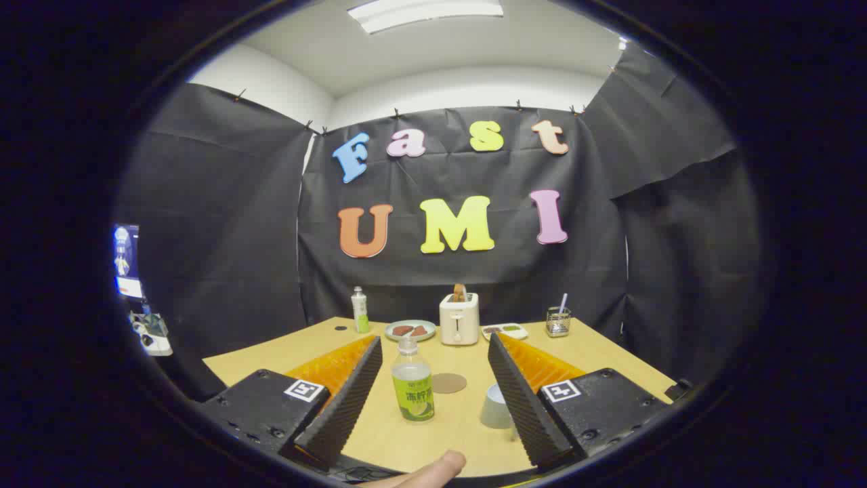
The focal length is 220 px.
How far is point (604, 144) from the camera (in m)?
0.811
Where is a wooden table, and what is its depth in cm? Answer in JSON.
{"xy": [596, 352], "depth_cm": 43.5}
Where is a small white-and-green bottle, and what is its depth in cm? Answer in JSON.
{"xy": [360, 310], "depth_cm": 75.9}
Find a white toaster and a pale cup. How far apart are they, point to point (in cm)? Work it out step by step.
White toaster: pixel (458, 317), depth ≈ 65.2 cm
Pale cup: pixel (496, 407), depth ≈ 23.0 cm
Difference across the image ≈ 3.5 cm
Depth difference = 65.2 - 23.0 = 42.2 cm
Straight-line distance = √(difference across the image² + depth difference²) = √(3.5² + 42.2²) = 42.3 cm
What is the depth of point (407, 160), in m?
1.066
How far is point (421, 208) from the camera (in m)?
1.030
